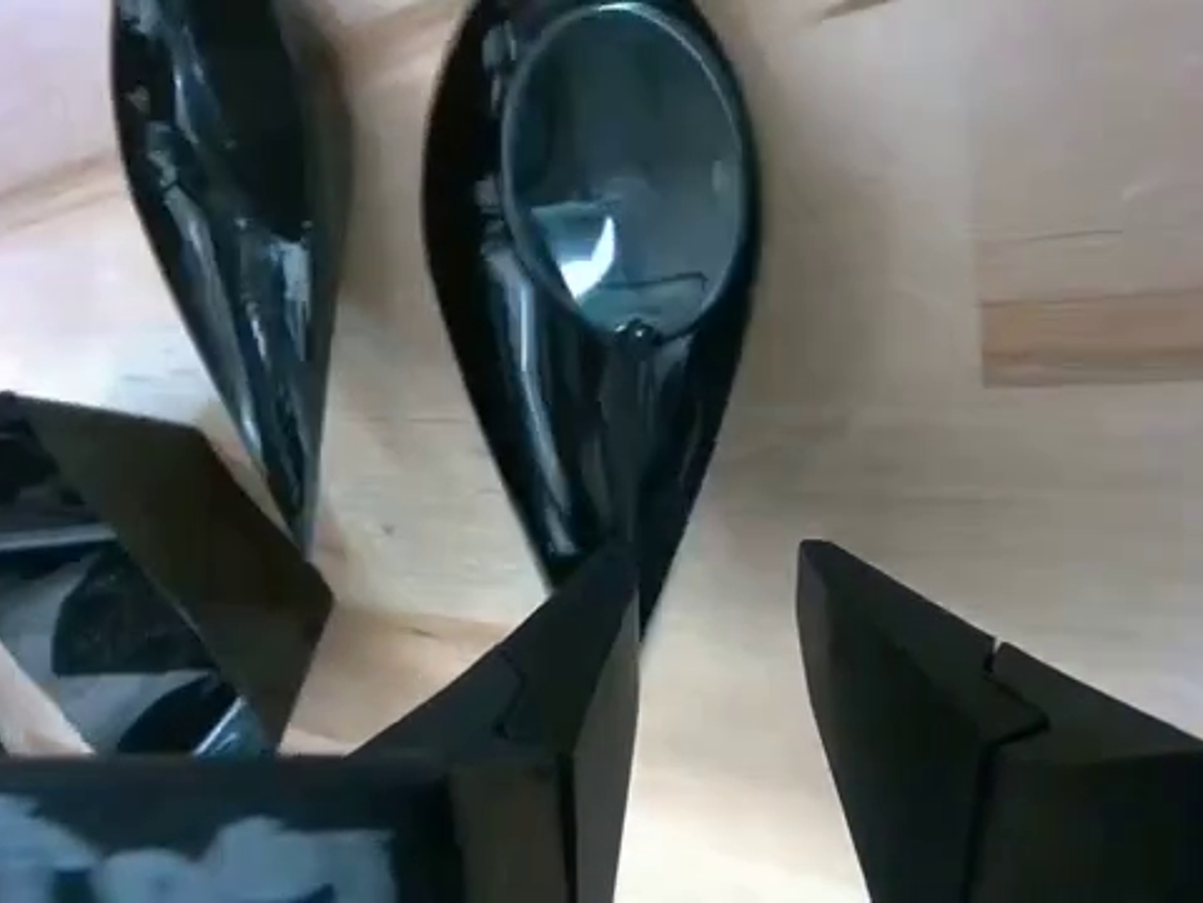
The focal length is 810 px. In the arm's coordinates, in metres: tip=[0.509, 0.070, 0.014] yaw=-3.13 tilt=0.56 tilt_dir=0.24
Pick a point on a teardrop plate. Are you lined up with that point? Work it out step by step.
Teardrop plate: at (537, 377)
Where the gripper would land: (785, 534)
Offset right in the picture ≈ -0.034 m
Offset up in the picture ≈ 0.023 m
Picture right, in the arm's axes = (cos(yaw), sin(yaw)) = (cos(-3.13), sin(-3.13)) = (-1.000, -0.012)
Picture up, in the arm's axes = (-sin(yaw), cos(yaw)) = (0.012, -1.000)
Move = offset right × picture right + offset up × picture up = -0.034 × (-1.000, -0.012) + 0.023 × (0.012, -1.000) = (0.034, -0.023) m
Target = tip + move = (0.509, 0.070) + (0.034, -0.023) = (0.543, 0.047) m
Distance to move = √(0.034² + (-0.023)²) = 0.041 m
Lined up (within 0.02 m)? 0.041 ≥ 0.02, so no
